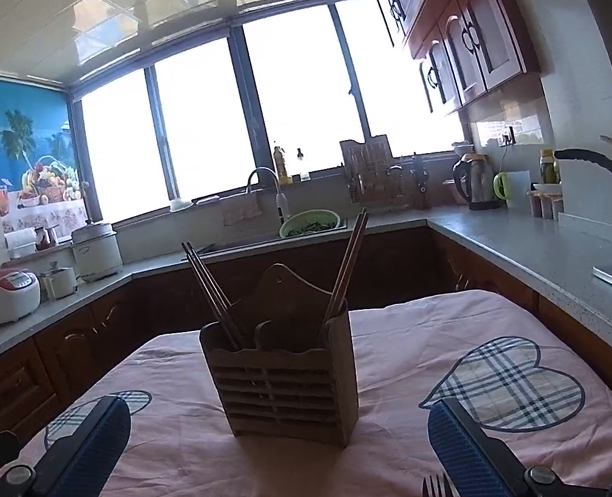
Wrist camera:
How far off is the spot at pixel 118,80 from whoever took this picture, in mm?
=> Close to 2262 mm.
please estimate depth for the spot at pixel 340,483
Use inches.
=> I'd estimate 11.1 in.
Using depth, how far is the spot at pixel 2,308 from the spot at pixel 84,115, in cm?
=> Somewhere around 188.6 cm.
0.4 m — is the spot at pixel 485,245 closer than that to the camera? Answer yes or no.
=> no
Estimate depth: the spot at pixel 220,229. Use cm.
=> 226.1 cm.
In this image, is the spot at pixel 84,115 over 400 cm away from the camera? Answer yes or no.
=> no
